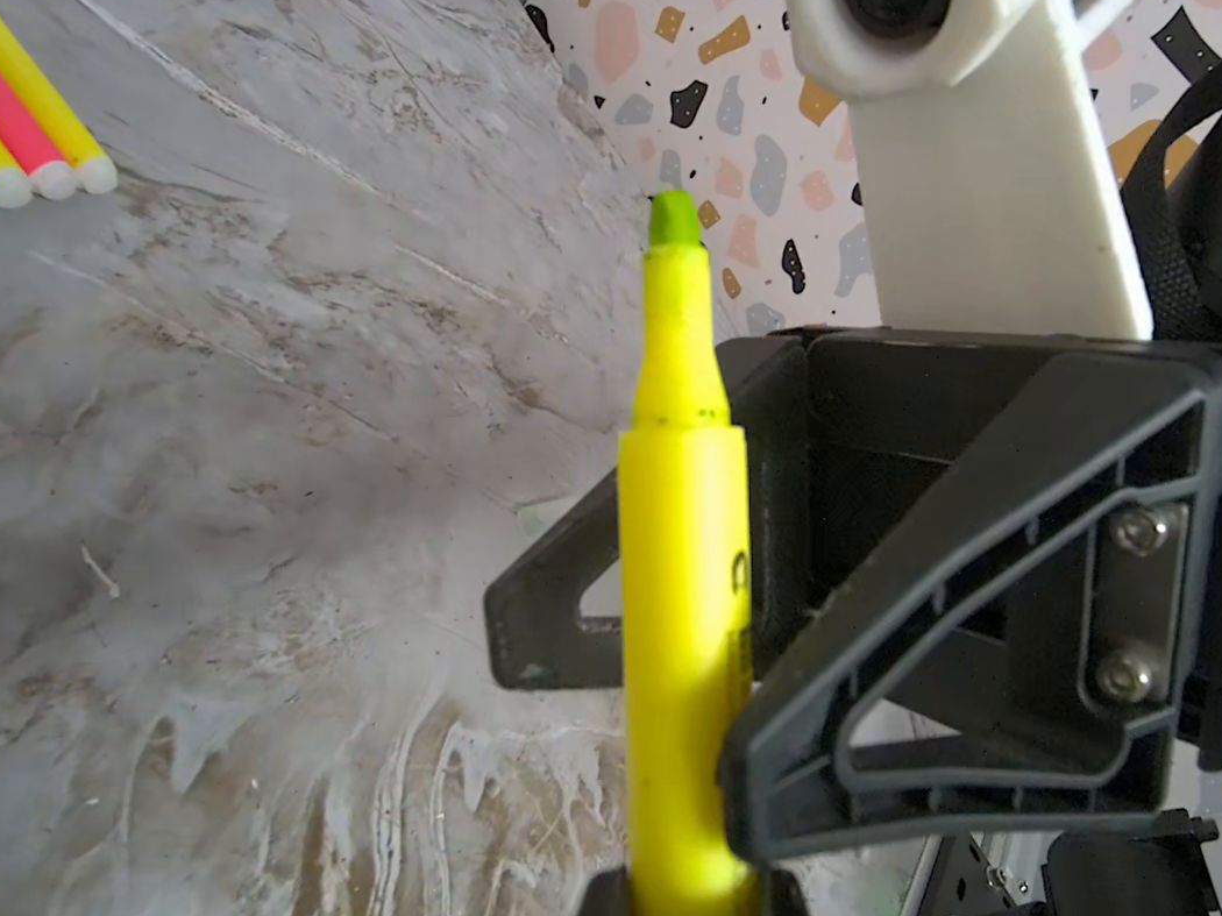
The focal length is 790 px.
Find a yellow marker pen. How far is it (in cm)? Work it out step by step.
Position in the image: (682, 459)
Edge pixels: (623, 668), (750, 665)
Span in pixels = sqrt((750 - 623)^2 + (668 - 665)^2) = 127 px
True span: about 1.4 cm
Depth = focal length * true span / span in pixels = 790 * 1.4 / 127 = 8.7 cm
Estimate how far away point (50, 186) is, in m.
0.285
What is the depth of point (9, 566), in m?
0.226
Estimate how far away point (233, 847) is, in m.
0.230
